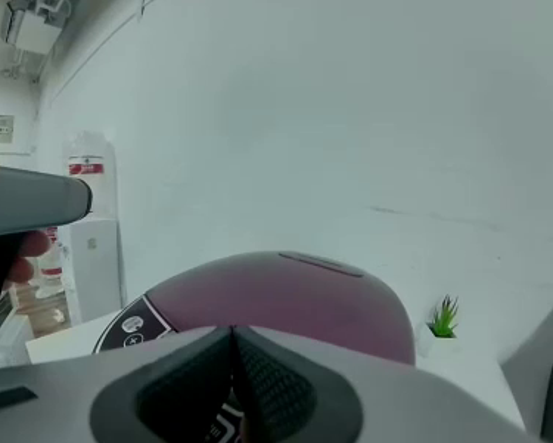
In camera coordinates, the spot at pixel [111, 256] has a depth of 42.7 in.
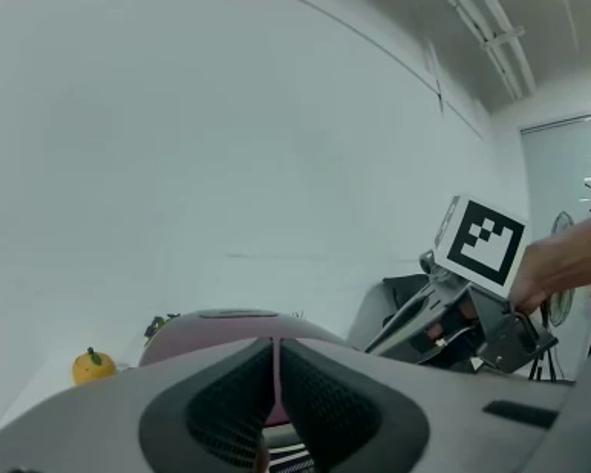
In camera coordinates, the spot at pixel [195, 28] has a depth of 21.2 in.
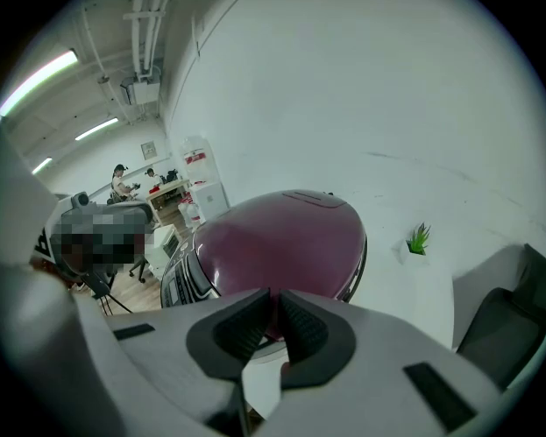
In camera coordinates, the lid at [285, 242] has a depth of 5.3 in.
